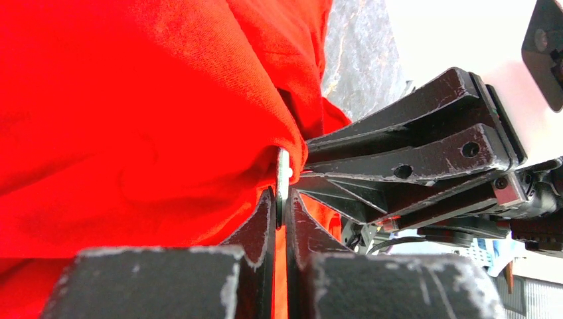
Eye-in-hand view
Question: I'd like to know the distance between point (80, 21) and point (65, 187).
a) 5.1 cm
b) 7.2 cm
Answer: b

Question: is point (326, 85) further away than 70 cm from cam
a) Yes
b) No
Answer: b

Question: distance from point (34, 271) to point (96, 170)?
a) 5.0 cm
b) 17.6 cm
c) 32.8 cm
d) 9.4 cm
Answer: a

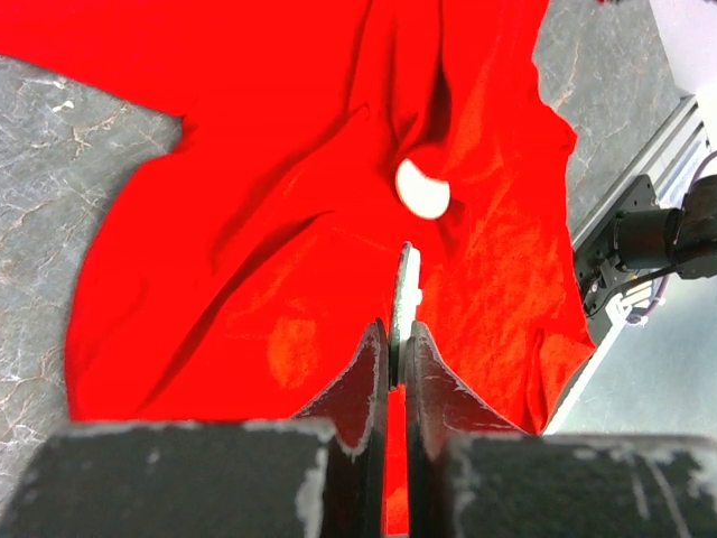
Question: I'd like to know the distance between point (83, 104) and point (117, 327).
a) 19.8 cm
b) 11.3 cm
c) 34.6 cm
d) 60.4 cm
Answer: b

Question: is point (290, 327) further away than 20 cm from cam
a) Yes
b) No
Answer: a

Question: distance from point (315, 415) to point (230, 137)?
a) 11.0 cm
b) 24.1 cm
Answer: b

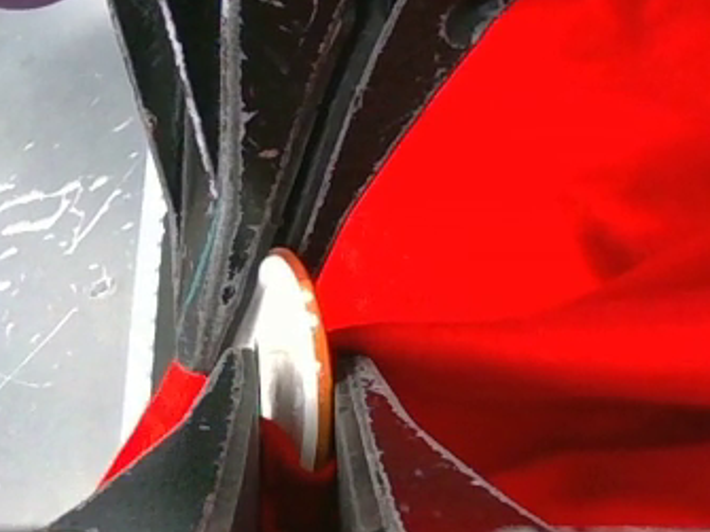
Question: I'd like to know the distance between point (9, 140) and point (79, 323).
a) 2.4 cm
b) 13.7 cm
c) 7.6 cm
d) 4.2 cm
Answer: b

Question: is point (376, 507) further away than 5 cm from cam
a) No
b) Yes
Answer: b

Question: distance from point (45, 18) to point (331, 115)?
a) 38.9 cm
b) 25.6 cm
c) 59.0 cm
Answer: a

